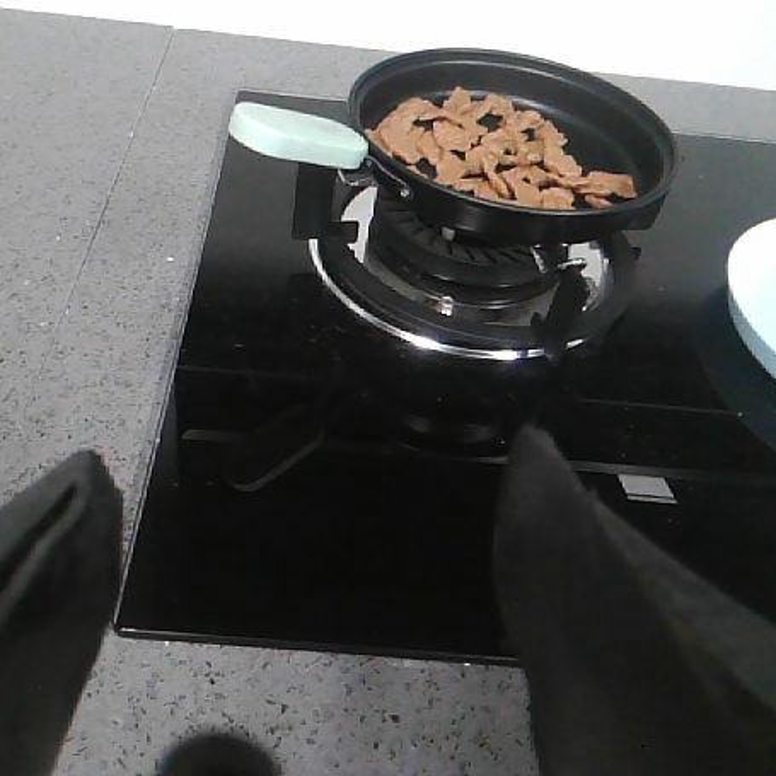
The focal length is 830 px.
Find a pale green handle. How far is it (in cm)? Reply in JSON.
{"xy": [277, 132], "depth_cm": 32.2}
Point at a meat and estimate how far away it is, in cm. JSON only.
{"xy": [492, 149], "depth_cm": 42.8}
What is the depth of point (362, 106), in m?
0.426
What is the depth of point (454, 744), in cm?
28.1
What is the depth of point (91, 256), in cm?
44.9
